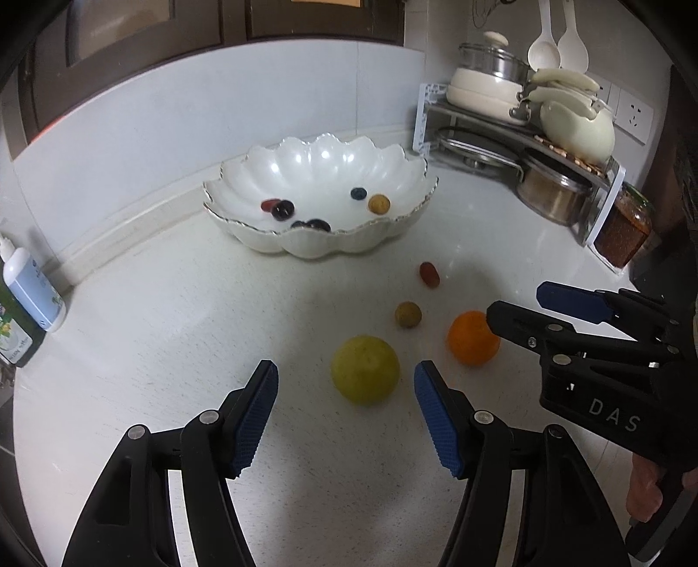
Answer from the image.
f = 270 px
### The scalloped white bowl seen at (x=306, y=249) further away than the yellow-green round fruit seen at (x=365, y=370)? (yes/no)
yes

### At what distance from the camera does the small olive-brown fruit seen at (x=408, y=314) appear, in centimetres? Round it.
~22 centimetres

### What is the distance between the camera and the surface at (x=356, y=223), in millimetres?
~321 millimetres

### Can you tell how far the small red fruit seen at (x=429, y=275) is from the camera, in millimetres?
~261 millimetres

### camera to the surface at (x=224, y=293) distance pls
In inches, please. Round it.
~10 inches

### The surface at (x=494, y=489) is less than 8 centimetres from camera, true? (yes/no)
yes

